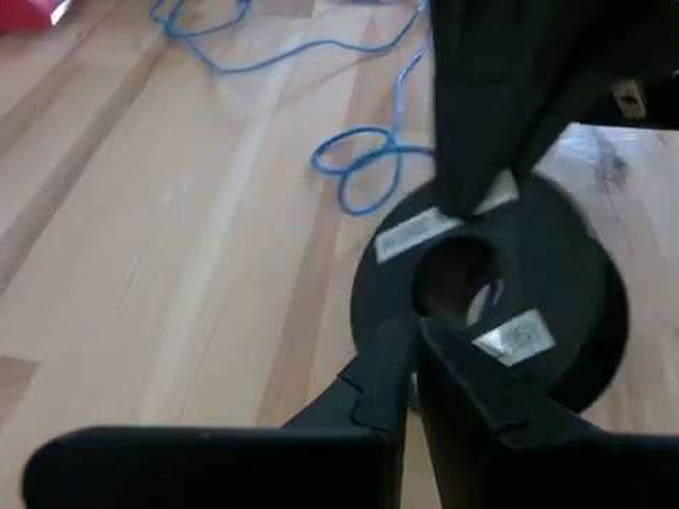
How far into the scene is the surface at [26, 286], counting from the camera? roughly 19.5 cm
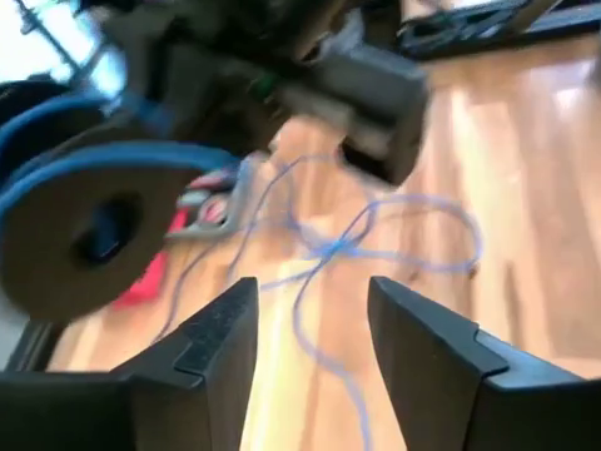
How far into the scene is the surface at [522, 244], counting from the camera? roughly 36.7 cm
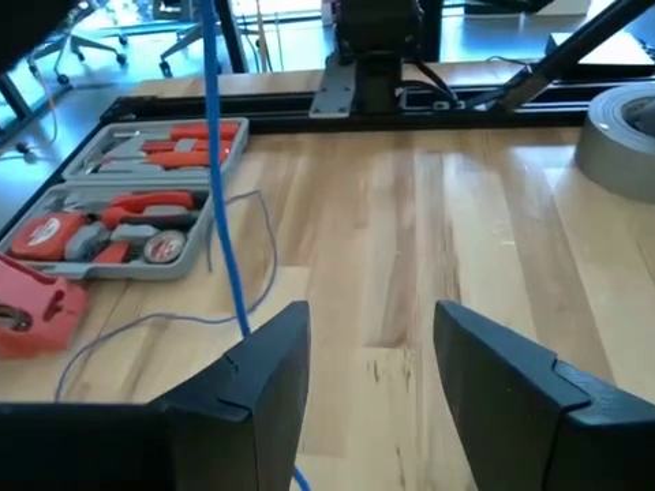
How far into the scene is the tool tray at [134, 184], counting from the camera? roughly 48.2 cm
